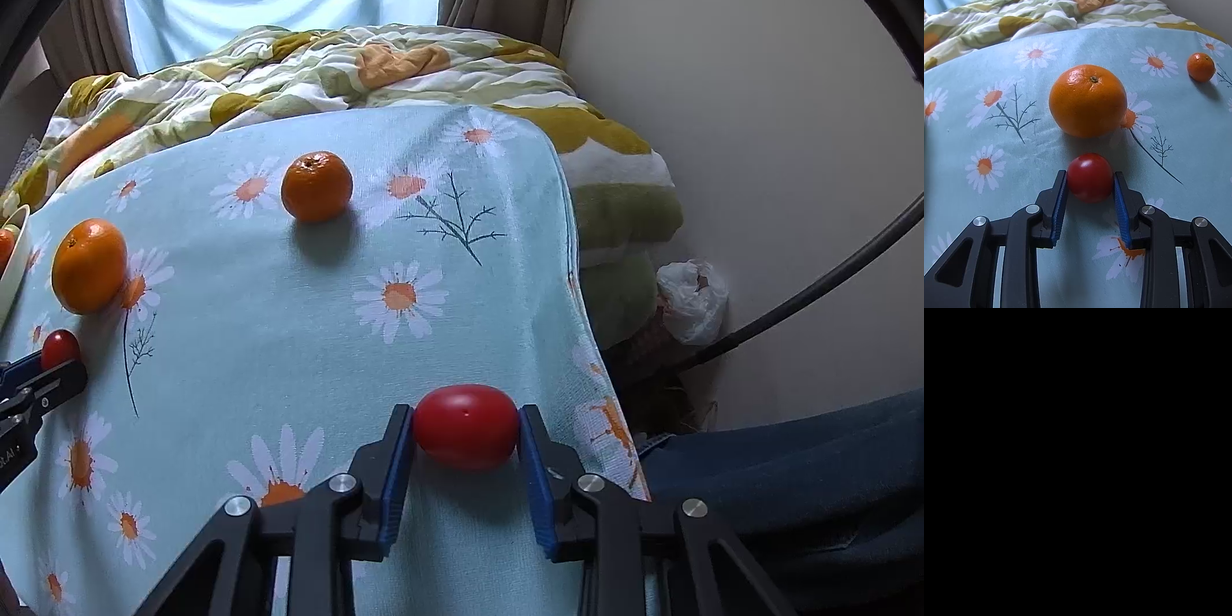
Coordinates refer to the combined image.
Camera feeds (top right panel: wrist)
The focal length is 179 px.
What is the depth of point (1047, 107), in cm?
15.9
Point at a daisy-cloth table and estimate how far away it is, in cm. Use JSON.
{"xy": [1040, 49], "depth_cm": 20.0}
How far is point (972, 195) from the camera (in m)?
0.116
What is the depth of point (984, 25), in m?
0.492
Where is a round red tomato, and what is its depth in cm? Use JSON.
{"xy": [1090, 177], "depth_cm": 10.3}
